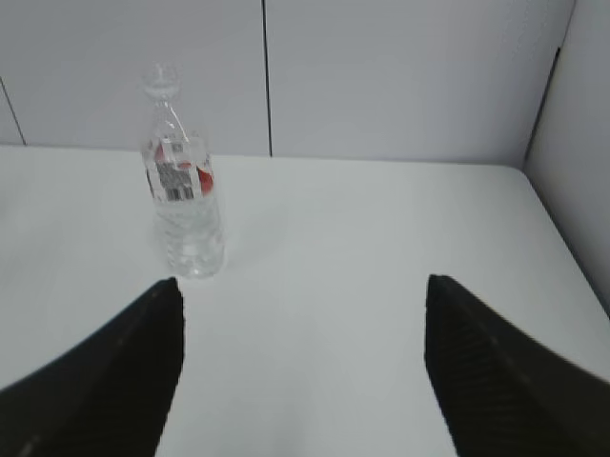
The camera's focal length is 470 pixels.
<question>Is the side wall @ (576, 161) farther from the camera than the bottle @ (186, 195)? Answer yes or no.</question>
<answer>yes</answer>
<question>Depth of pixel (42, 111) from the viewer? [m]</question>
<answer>The depth is 0.698 m.</answer>
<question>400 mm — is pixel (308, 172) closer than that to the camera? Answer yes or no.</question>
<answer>no</answer>
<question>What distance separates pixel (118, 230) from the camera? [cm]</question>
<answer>57.0 cm from the camera.</answer>
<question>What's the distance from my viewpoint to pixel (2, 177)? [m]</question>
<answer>It's 0.637 m away.</answer>
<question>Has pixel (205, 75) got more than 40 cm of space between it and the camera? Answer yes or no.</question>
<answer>yes</answer>
